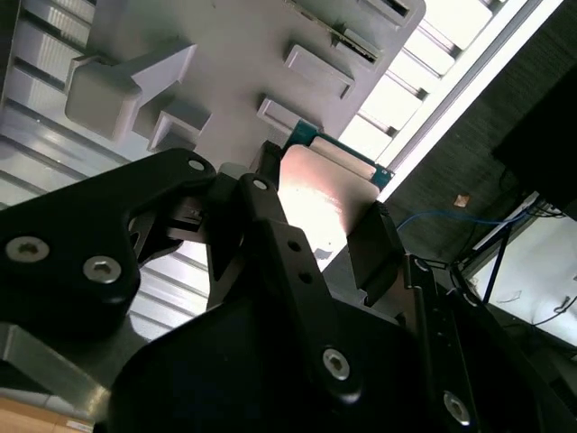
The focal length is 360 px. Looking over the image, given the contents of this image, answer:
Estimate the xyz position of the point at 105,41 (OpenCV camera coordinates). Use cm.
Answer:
(-14.5, -13.8, 28.1)

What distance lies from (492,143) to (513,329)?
3.045 feet

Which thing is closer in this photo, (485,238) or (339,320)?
(339,320)

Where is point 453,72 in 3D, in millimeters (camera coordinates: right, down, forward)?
(138, -118, 294)

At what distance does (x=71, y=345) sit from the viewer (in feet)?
0.197

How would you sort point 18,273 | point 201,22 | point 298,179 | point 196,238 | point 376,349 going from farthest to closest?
point 201,22
point 298,179
point 196,238
point 376,349
point 18,273

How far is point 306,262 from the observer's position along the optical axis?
85 millimetres

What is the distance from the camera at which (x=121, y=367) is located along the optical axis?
2.38 inches

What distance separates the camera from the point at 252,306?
0.251ft

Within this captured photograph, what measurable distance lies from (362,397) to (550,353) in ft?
6.650

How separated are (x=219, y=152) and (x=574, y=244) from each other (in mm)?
1419

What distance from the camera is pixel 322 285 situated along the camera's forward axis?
0.266ft

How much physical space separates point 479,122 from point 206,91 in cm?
112.0

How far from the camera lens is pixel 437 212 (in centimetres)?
134.6

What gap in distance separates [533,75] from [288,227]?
1306 millimetres

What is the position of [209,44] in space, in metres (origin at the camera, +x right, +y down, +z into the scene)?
(-0.062, -0.134, 0.280)

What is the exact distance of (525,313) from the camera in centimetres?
144.6

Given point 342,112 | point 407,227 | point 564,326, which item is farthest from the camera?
point 564,326

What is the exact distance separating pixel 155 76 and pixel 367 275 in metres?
0.179

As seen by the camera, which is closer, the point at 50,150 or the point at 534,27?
the point at 534,27

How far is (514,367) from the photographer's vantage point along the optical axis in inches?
3.53

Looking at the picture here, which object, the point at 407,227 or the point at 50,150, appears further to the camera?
the point at 407,227

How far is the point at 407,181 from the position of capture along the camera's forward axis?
4.198 ft
